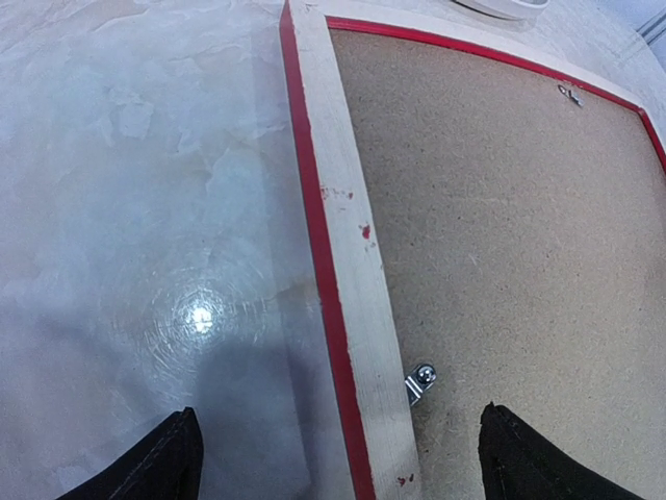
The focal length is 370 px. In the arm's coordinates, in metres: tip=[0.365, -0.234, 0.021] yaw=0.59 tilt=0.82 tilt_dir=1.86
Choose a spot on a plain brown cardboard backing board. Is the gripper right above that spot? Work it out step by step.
Plain brown cardboard backing board: at (518, 198)
Where the gripper would land: (323, 425)
Offset right in the image ≈ 0.090 m
Offset up in the image ≈ 0.086 m
Image right, in the arm's axes = (cos(yaw), sin(yaw)) = (cos(0.59), sin(0.59)) = (0.831, 0.556)
Image up, in the arm's axes = (-sin(yaw), cos(yaw)) = (-0.556, 0.831)
Move = offset right * image right + offset up * image up = 0.090 * (0.831, 0.556) + 0.086 * (-0.556, 0.831) = (0.027, 0.122) m
New position = tip + move = (0.365, -0.234) + (0.027, 0.122) = (0.392, -0.112) m
Length of the move = sqrt(0.027^2 + 0.122^2) = 0.125 m
Lined up (within 0.02 m)? 0.125 >= 0.02, so no
